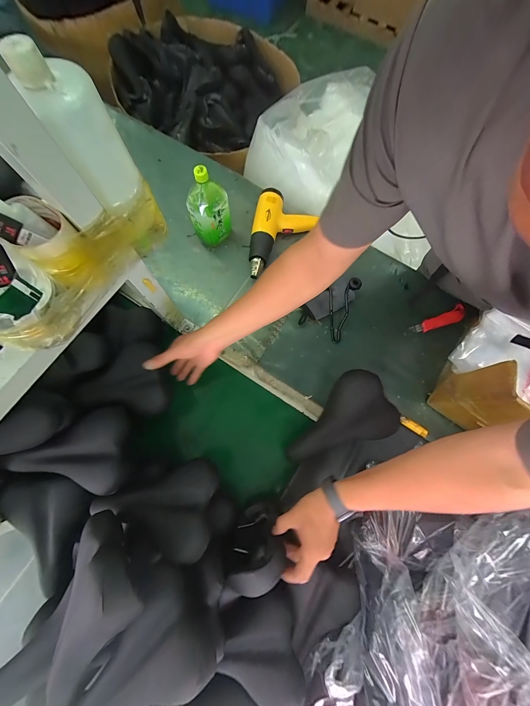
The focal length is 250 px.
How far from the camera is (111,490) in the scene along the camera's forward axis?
464mm

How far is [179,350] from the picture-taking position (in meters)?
0.50

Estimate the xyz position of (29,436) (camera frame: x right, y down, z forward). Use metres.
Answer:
(-0.382, 0.136, 0.407)

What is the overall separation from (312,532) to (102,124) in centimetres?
63.2

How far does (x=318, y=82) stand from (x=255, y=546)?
5.253ft

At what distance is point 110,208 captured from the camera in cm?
34.7

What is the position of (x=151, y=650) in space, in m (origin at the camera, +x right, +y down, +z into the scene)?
(-0.162, 0.423, 0.357)

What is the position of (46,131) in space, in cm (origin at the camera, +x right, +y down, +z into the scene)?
(-21.4, -21.8, 24.6)

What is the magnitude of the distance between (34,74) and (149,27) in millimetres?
1840

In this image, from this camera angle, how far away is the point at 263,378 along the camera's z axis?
2.150 feet

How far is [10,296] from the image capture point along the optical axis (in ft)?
0.84

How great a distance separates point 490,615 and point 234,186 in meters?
1.10

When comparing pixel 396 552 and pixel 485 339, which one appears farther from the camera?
pixel 485 339

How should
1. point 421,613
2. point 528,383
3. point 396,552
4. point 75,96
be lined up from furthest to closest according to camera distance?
point 528,383
point 396,552
point 421,613
point 75,96

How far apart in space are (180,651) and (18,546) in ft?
1.79

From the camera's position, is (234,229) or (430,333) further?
(234,229)

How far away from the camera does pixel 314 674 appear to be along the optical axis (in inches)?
17.22

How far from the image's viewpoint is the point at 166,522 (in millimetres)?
436

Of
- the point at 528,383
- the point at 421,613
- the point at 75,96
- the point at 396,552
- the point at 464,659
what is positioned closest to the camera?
the point at 75,96

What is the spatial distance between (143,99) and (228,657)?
1.80 m

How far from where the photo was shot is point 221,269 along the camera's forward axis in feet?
2.44

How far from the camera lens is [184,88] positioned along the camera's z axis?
1146 mm

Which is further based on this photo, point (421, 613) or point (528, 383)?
point (528, 383)
